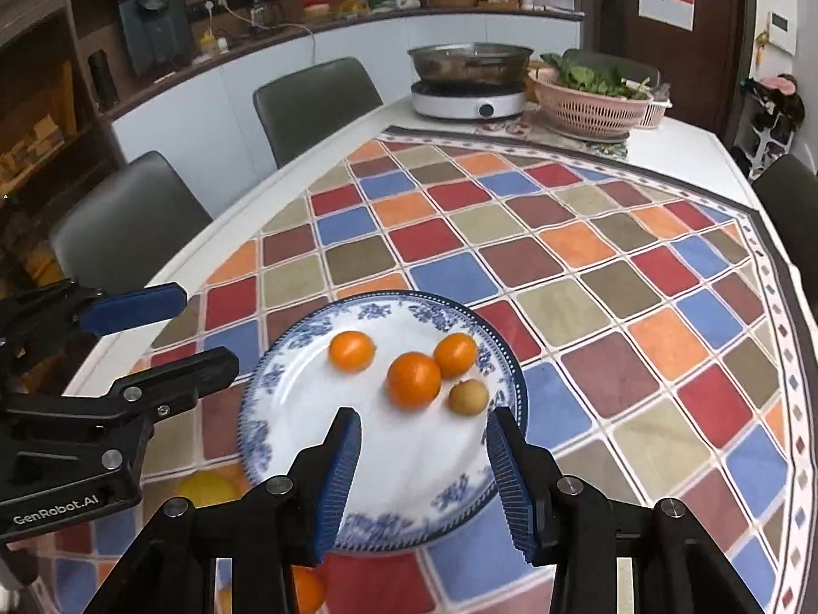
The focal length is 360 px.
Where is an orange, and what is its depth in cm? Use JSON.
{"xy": [413, 380], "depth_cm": 24.0}
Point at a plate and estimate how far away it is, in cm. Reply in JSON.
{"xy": [423, 478], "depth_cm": 22.4}
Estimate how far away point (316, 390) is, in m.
0.28
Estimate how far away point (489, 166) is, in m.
0.51
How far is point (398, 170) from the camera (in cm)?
52.0
